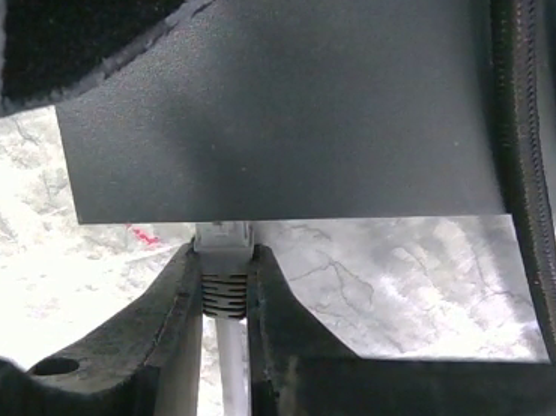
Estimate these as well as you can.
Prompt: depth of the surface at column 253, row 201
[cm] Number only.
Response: 12.7

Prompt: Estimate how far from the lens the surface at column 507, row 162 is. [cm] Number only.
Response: 11.4

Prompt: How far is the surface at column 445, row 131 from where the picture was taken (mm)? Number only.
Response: 115

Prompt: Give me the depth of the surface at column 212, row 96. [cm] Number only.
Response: 11.5

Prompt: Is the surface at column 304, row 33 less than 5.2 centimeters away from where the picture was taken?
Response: Nope

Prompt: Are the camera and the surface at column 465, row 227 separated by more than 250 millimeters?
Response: Nope

